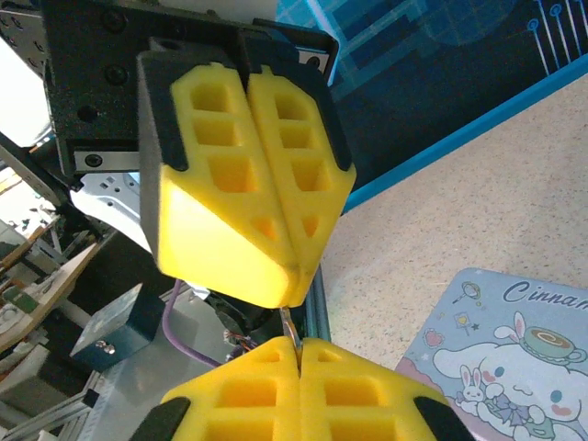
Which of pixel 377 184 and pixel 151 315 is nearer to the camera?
pixel 377 184

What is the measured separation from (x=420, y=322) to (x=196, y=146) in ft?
1.276

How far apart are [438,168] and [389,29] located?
0.252 meters

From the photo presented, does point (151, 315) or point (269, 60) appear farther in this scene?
point (151, 315)

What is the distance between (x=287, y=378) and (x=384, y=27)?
66.8cm

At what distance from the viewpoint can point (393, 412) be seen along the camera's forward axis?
0.193 feet

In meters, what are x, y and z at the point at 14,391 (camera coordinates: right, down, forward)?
(-1.507, 0.898, 1.910)

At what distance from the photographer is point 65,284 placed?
1.877 meters

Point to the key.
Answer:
(289, 324)

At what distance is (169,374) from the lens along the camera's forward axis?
0.636 metres

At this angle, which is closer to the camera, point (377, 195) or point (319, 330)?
point (319, 330)

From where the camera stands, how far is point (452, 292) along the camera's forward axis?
0.321 m

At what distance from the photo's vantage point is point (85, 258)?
81.45 inches

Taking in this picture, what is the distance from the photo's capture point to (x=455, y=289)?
1.058 feet

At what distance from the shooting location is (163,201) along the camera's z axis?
0.265 feet

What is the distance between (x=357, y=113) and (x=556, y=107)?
0.315 m

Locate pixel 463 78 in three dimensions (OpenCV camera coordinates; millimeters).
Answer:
(307, -266, 652)

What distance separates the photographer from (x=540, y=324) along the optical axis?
0.256m
